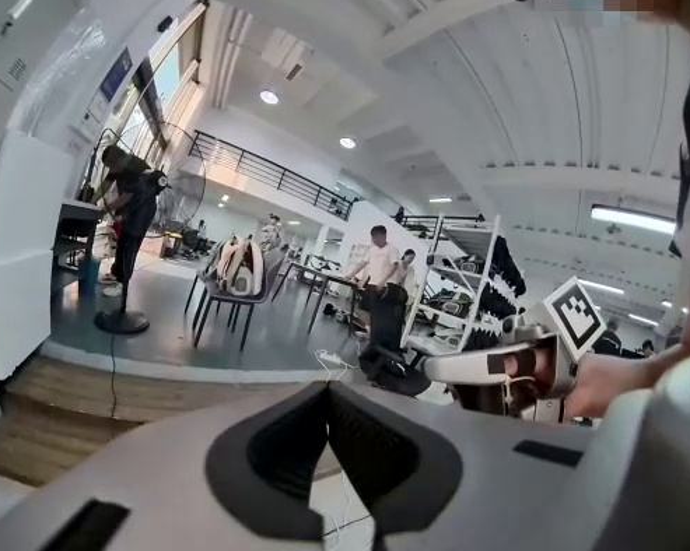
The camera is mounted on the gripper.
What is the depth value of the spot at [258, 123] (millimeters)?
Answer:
~5210 mm.
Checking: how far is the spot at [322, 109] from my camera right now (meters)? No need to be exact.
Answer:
~4.96 m.
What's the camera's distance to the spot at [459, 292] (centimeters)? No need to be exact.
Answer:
~200 cm.
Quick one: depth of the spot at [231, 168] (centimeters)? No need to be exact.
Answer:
~515 cm.
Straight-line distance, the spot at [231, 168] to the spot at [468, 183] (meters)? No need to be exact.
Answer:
~5.84 m.
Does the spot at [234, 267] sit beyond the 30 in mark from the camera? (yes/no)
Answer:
Yes.
